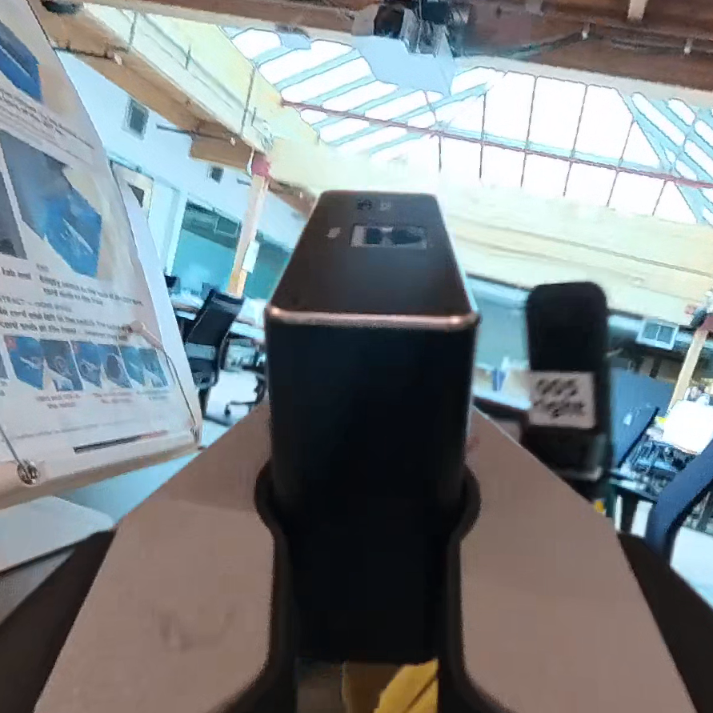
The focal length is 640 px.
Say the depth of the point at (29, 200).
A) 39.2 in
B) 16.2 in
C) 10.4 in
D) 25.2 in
B
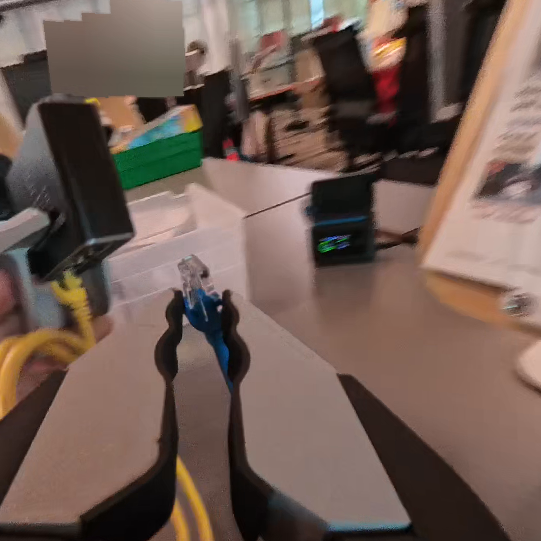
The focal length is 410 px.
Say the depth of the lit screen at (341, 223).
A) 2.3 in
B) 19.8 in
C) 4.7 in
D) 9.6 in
B
